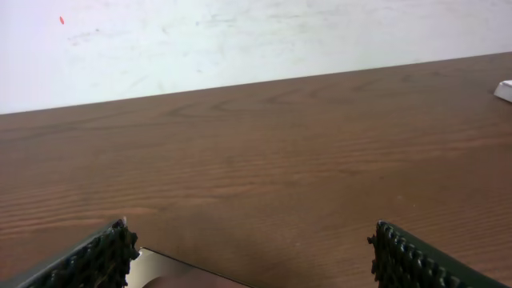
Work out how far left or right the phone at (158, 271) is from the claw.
left by 92 millimeters
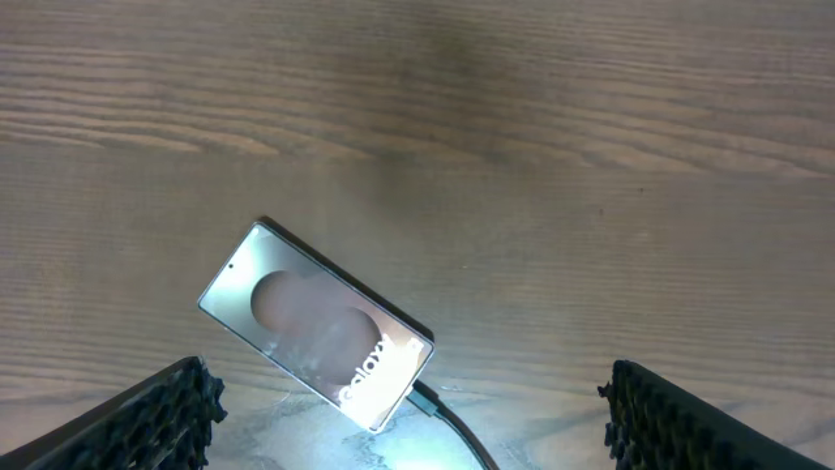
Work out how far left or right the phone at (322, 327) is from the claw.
left by 71 millimeters
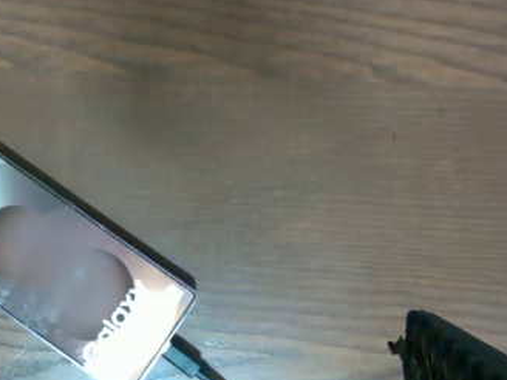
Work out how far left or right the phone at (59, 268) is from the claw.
left by 73 millimeters
